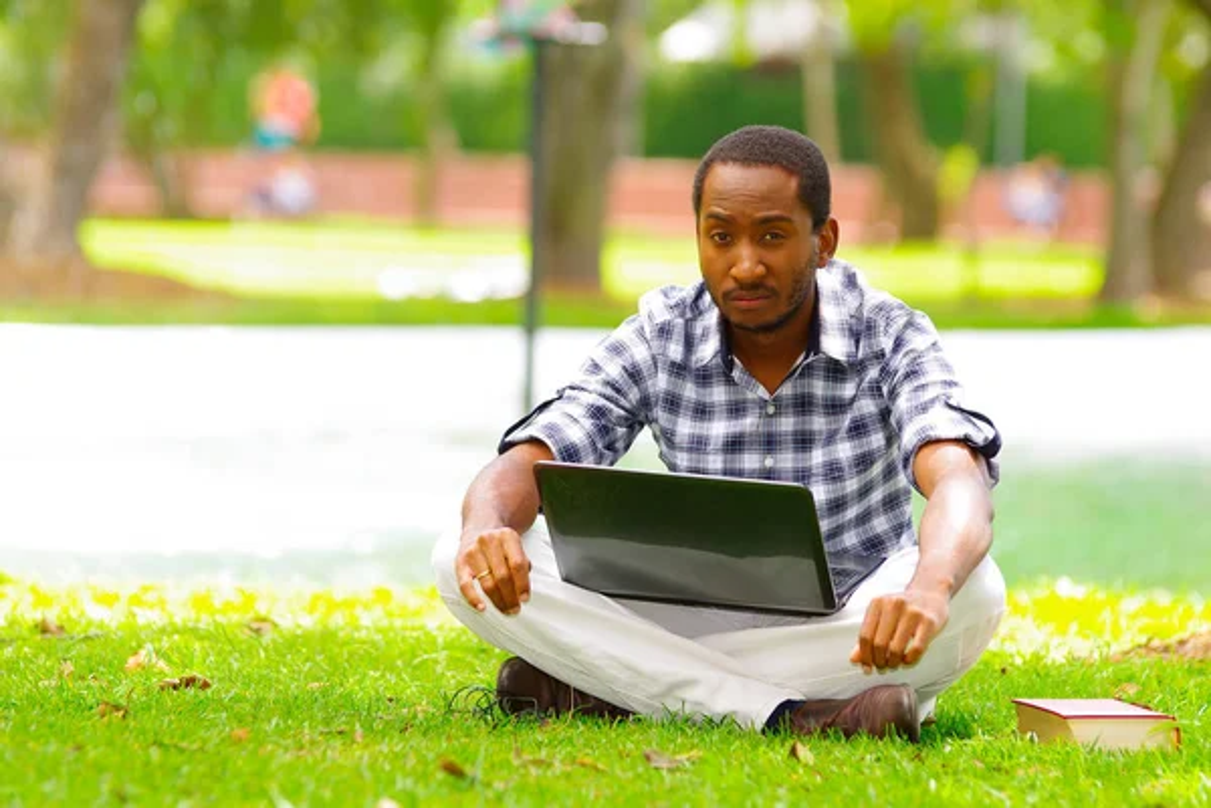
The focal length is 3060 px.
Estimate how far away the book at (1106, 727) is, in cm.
682.2
